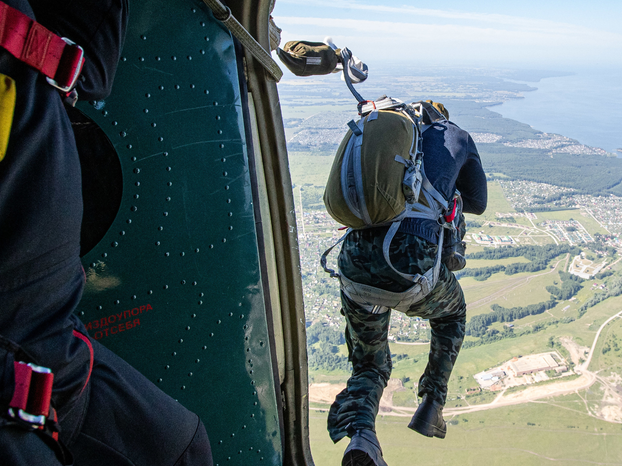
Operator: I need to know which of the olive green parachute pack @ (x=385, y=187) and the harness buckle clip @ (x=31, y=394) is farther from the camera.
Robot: olive green parachute pack
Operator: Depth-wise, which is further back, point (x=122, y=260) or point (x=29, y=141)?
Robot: point (x=122, y=260)
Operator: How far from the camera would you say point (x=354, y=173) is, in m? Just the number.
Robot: 1.85
